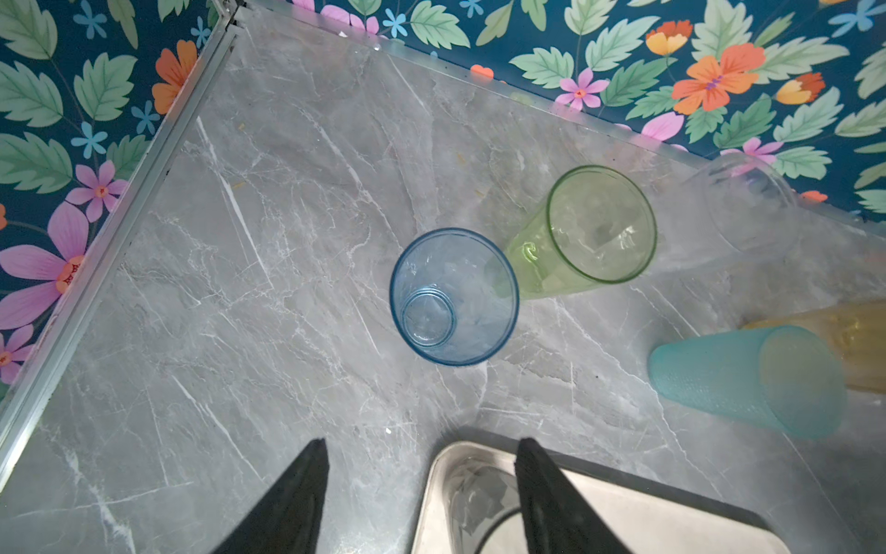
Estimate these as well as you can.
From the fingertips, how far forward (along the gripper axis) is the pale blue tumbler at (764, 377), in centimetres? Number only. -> 11.5
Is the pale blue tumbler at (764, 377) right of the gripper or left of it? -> right
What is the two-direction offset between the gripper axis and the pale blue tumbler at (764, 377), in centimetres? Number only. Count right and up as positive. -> 26.0, -8.0
